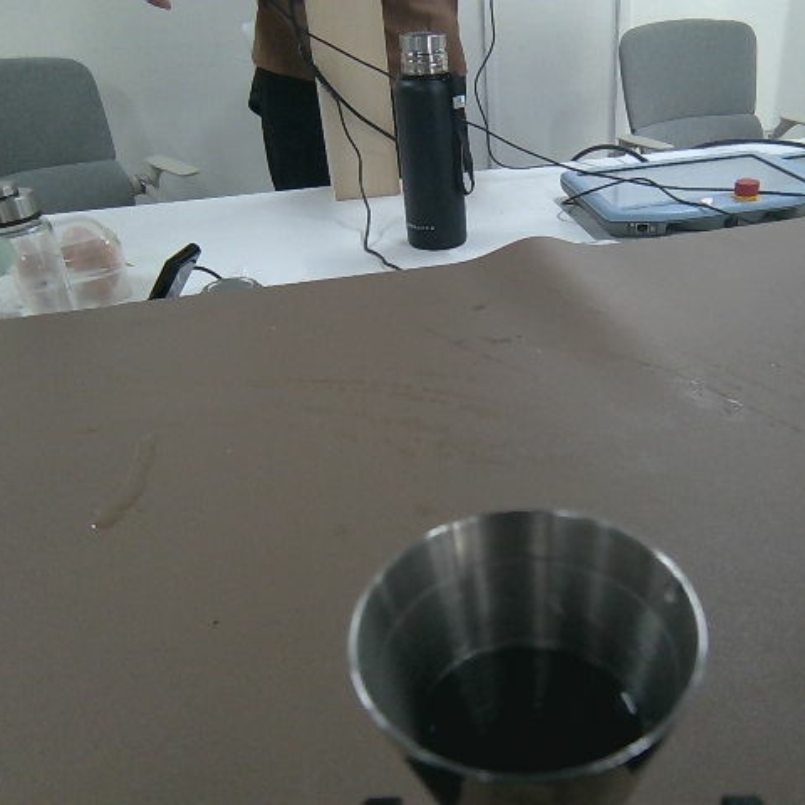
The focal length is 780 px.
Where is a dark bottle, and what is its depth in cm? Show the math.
Pixel: (433, 145)
Edge pixels: (397, 142), (465, 138)
Size in the image = sqrt((465 - 397)^2 + (142 - 138)^2) = 68 px
Real size: about 7.6 cm
Depth = focal length * real size / size in the image = 780 * 7.6 / 68 = 87.2 cm
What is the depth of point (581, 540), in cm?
12.3
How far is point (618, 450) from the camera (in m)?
0.346
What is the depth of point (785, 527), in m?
0.297
